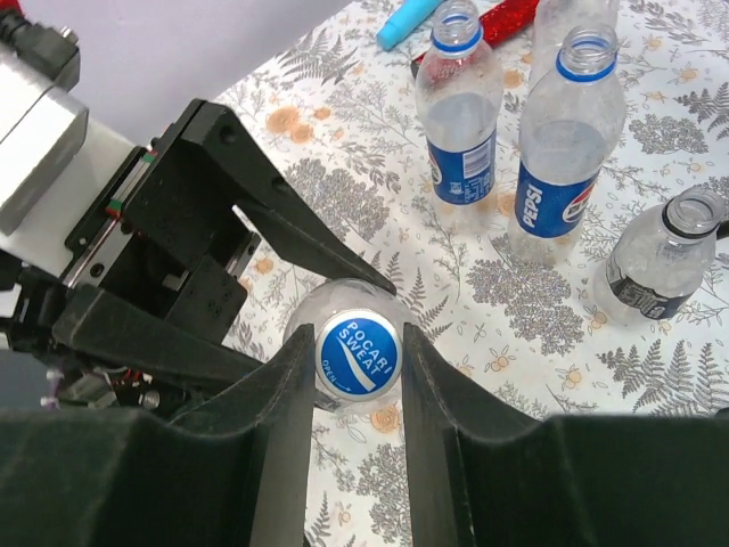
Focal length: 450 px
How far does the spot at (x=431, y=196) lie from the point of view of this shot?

I'd say 49.2 cm.

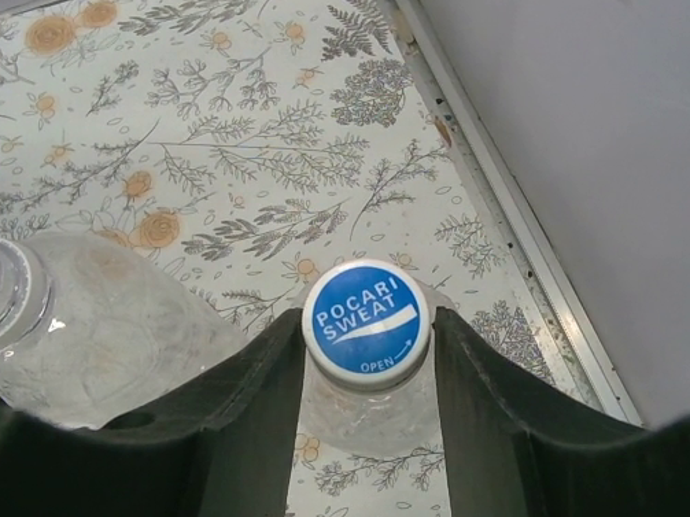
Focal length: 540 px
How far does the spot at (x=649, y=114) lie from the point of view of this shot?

I'd say 23.0 cm.

